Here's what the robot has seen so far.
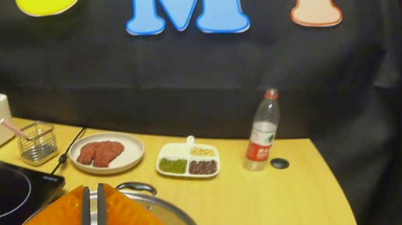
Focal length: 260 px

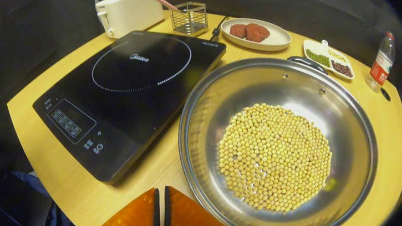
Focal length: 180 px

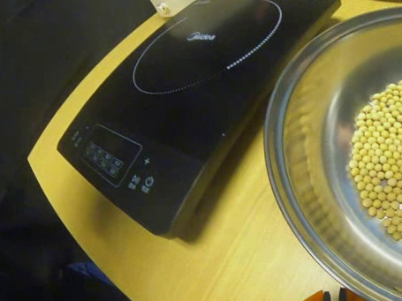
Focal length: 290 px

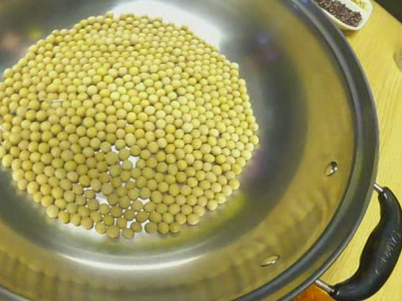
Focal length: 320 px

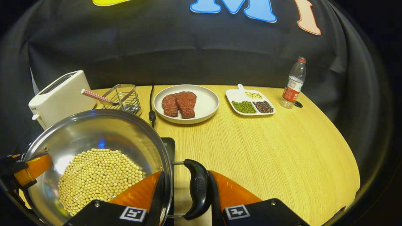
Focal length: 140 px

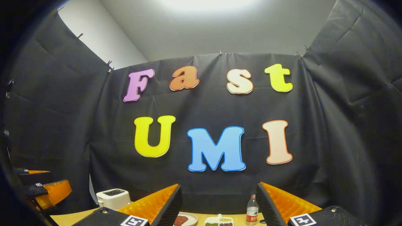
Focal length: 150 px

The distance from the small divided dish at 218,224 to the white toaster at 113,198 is 61.0 centimeters.
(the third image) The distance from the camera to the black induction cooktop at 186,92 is 27.2 centimeters.
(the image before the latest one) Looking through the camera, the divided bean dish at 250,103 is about 45.7 centimeters away.
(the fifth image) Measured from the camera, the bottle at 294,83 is 40.5 centimeters away.
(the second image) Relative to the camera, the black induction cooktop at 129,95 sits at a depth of 24.0 centimeters.
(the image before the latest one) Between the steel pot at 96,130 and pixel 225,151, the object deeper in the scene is pixel 225,151.
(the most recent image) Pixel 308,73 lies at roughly 88.2 centimeters from the camera.
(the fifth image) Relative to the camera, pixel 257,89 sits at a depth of 57.4 centimeters.
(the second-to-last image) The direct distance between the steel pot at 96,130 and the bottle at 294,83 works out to 58.6 centimeters.
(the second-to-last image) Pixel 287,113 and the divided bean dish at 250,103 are 15.3 centimeters apart.
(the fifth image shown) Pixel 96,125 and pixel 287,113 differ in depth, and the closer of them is pixel 96,125.
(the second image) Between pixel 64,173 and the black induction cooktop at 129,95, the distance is 16.8 centimeters.
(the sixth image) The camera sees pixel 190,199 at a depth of 76.8 centimeters.
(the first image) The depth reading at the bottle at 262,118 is 60.4 centimeters.
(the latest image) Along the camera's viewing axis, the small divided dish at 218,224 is 55.6 centimeters out.
